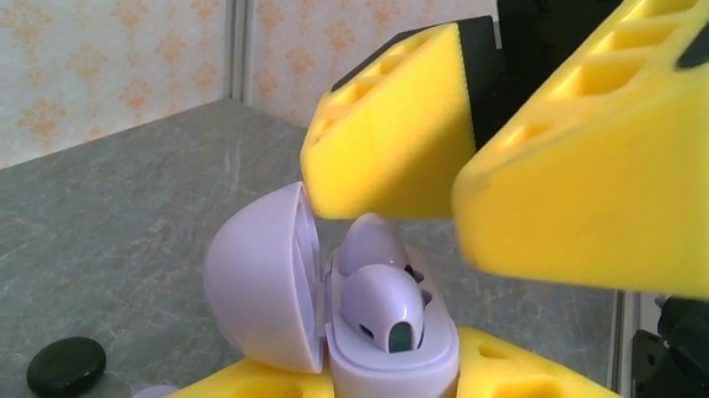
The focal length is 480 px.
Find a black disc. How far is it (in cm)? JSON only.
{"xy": [68, 365], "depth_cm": 35.2}
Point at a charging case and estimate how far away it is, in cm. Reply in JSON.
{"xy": [383, 386], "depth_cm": 6.5}
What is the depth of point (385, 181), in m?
0.117
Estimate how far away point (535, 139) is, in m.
0.067
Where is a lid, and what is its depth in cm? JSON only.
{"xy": [258, 288], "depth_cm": 6.6}
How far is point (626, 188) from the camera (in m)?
0.063
